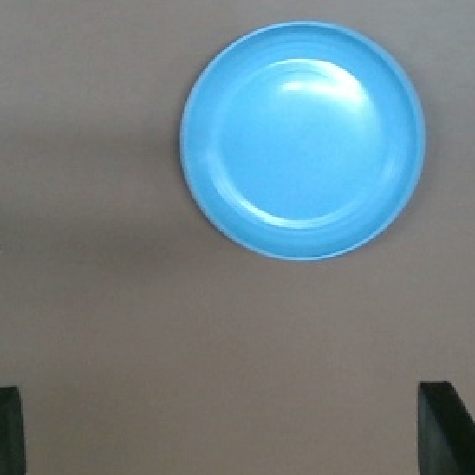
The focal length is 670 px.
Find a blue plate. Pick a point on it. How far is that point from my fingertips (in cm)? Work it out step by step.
Where the fingertips would meet: at (223, 392), depth ~ 16.4 cm
Blue plate: at (304, 127), depth ~ 56.6 cm
Ahead = object depth - fingertip depth = 56.6 - 16.4 = 40.2 cm
Right of the fingertips ~ 4.2 cm
Down from the fingertips ~ -7.7 cm
Straight-line distance = sqrt(ahead**2 + right**2 + down**2) = sqrt(40.2**2 + 4.2**2 + (-7.7)**2) = 41.1 cm
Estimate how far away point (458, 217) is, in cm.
58.0
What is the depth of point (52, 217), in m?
0.585
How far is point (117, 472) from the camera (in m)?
0.613
